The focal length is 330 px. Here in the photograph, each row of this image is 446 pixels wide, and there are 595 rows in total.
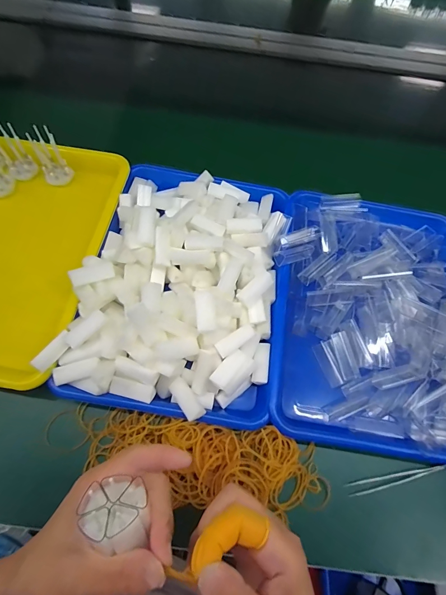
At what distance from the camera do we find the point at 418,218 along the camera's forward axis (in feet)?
1.525

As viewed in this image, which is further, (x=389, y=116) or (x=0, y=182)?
(x=389, y=116)

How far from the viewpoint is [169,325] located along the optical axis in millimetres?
355

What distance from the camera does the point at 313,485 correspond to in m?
0.340

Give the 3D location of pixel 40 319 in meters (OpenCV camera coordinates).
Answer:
(-0.332, 0.040, 0.599)

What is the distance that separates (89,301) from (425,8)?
54.20 inches

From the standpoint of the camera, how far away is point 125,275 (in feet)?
1.248

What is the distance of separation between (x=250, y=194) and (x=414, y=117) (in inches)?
59.37

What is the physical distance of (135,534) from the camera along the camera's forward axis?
0.679 ft

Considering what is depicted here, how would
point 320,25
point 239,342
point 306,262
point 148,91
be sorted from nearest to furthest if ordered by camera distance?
point 239,342
point 306,262
point 148,91
point 320,25

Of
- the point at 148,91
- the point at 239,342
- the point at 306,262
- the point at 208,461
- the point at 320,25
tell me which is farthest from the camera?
the point at 320,25

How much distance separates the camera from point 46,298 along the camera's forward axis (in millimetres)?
597

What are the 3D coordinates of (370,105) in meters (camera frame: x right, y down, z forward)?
(0.689, -0.902, 1.540)

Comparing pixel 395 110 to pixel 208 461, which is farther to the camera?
pixel 395 110

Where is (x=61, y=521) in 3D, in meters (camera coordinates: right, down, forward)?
(-0.107, 0.149, 0.218)

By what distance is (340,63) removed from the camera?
4.719ft

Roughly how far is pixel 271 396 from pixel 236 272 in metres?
0.142

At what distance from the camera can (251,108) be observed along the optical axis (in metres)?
1.333

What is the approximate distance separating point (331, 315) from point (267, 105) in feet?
4.231

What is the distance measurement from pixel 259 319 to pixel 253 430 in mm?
121

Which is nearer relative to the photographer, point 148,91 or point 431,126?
point 148,91

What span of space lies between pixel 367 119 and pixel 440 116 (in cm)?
30.0

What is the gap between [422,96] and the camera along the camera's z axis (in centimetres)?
148.0
